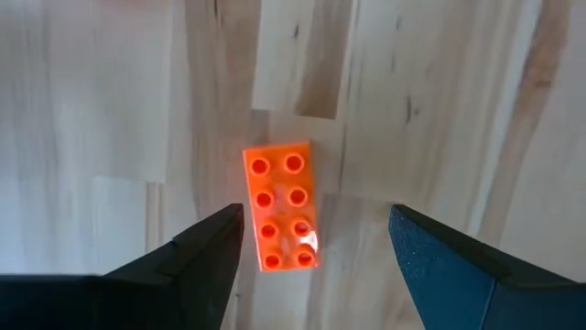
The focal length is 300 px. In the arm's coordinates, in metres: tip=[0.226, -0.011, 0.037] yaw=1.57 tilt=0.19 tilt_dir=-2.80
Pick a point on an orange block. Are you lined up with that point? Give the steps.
Orange block: at (277, 164)
Going straight down, the gripper lands at: (320, 186)
Offset right in the picture ~ -0.020 m
Offset up in the picture ~ 0.015 m
Picture right, in the arm's axes = (cos(yaw), sin(yaw)) = (cos(1.57), sin(1.57)) = (0.001, 1.000)
Picture up, in the arm's axes = (-sin(yaw), cos(yaw)) = (-1.000, 0.001)
Move = offset right * picture right + offset up * picture up = -0.020 * (0.001, 1.000) + 0.015 * (-1.000, 0.001) = (-0.015, -0.020) m
New position = tip + move = (0.226, -0.011) + (-0.015, -0.020) = (0.211, -0.031) m
Length of the move = sqrt((-0.015)**2 + (-0.020)**2) = 0.025 m
Lined up (within 0.02 m)? 0.025 >= 0.02, so no
